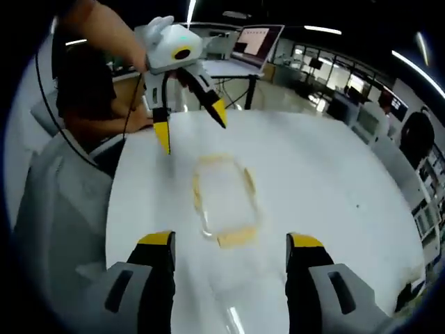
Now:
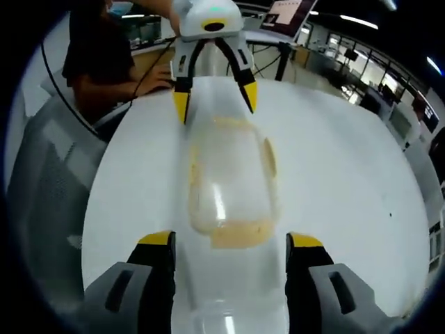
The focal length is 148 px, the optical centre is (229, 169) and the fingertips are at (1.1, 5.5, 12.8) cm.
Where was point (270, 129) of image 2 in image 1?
[245, 155]
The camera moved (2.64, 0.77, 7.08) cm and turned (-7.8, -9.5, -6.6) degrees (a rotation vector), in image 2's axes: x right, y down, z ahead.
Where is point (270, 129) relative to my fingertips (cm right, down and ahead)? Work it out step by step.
Same point in image 1: (245, 155)
Lens distortion: too large to triangulate
Estimated depth ≈ 25.8 cm
Right of the camera ≈ 7.6 cm
Down from the camera ≈ -7.3 cm
From the fingertips = (right, down, depth) - fingertips = (7.6, -7.3, 25.8) - (1.1, 5.5, 12.8) = (6.5, -12.8, 13.0) cm
Would the fingertips close on that exact spot? no
